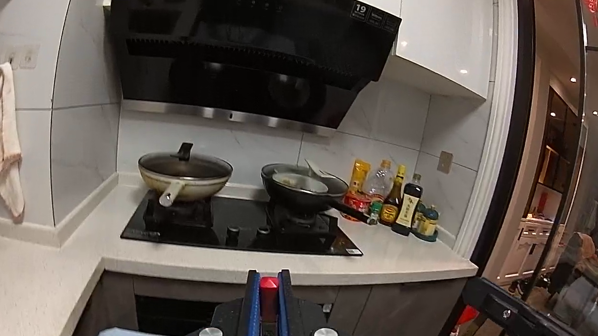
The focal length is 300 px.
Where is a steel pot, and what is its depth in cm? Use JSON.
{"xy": [186, 177], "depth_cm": 82.9}
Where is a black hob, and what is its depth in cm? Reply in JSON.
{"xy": [215, 222], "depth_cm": 98.0}
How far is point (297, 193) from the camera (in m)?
0.94
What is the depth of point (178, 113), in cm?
108.2
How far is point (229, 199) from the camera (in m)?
1.21
